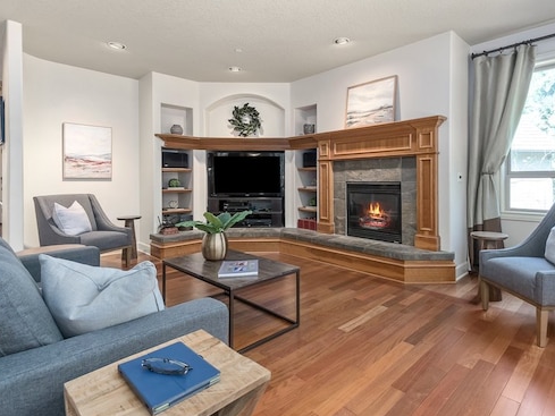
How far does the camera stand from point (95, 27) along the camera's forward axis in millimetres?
3523

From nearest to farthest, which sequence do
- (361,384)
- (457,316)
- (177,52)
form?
(361,384) → (457,316) → (177,52)

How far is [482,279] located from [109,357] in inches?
107

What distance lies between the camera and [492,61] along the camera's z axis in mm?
3410

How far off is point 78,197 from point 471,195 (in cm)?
487

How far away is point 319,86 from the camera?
4.81 metres

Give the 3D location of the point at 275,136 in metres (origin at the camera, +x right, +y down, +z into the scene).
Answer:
(-0.02, -1.19, 5.53)

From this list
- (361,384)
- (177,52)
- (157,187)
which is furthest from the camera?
(157,187)

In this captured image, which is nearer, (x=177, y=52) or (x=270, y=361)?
(x=270, y=361)

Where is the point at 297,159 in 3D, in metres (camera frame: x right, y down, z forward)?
(0.35, -0.80, 5.39)

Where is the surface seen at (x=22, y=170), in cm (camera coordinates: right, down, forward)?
(-248, -38, 354)

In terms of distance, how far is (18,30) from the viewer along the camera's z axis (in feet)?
11.4

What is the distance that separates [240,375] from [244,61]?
4193 millimetres

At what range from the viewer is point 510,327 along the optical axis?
7.71ft

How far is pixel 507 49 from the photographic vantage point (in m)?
3.33

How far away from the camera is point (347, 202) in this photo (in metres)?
4.52

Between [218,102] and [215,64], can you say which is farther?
[218,102]

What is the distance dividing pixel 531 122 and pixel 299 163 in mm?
3172

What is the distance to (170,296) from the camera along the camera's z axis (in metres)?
3.29

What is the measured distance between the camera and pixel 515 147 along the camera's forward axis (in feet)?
11.3

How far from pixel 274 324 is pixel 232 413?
156 cm

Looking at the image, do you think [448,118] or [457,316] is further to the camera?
[448,118]

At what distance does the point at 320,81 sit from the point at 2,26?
11.8 ft
